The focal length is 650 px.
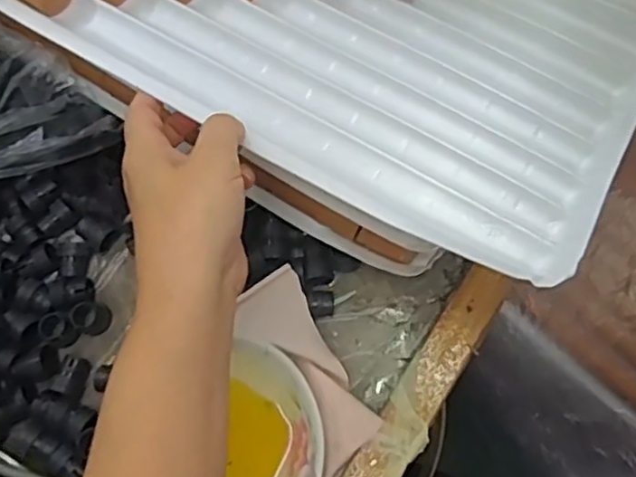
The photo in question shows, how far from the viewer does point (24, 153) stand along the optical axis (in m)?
0.424

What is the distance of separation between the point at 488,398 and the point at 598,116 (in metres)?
0.327

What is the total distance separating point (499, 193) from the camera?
0.368 meters

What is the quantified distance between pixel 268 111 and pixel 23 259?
8.37 inches

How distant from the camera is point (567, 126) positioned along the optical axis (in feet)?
1.309

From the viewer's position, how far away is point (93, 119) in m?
0.465

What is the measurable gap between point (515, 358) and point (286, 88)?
377 millimetres

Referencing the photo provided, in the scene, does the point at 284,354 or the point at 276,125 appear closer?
the point at 276,125

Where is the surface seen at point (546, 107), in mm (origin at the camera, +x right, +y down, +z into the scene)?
(149, -86, 403)

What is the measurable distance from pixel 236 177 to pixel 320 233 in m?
0.124

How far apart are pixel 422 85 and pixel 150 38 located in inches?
6.91

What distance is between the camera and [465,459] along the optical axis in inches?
24.73

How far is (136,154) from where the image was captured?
329mm

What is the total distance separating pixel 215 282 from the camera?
0.300 meters

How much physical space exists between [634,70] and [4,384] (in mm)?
453

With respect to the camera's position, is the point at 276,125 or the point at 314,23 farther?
the point at 314,23

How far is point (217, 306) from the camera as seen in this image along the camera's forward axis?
301mm

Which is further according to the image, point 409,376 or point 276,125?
point 409,376

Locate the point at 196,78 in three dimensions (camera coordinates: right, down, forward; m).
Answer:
(-0.072, -0.099, 0.387)

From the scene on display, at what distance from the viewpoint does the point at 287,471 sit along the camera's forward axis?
0.419 metres

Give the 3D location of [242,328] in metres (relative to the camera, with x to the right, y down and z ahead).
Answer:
(-0.046, 0.052, 0.423)
